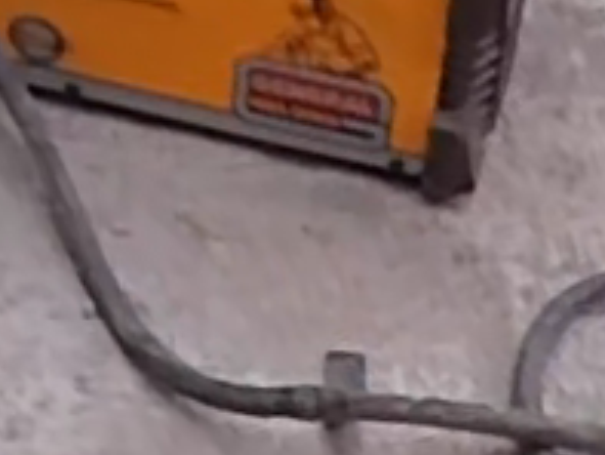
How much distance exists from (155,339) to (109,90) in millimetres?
164

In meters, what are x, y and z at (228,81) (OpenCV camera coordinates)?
(-0.037, -0.073, 0.893)

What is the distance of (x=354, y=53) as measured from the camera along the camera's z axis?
0.856 metres

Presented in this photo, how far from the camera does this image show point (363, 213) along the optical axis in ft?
2.934

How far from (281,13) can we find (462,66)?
9.2cm

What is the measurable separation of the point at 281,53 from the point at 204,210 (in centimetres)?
8.7

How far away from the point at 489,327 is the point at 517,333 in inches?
0.52

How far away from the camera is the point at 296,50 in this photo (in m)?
0.867

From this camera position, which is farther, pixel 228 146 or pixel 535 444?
pixel 228 146

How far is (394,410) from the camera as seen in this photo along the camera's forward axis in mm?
750

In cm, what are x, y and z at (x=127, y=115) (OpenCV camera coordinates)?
(-9.0, -5.8, 92.3)

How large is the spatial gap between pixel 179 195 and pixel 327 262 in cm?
8.6

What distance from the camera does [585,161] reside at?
0.938 m

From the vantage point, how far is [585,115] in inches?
38.24

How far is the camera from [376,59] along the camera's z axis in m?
0.855

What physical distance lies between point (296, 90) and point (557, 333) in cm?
17.6

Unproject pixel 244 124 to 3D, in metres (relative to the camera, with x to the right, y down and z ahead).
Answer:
(-0.030, -0.052, 0.912)

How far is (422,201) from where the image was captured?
89.6 cm

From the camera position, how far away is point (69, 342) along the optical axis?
0.816 meters
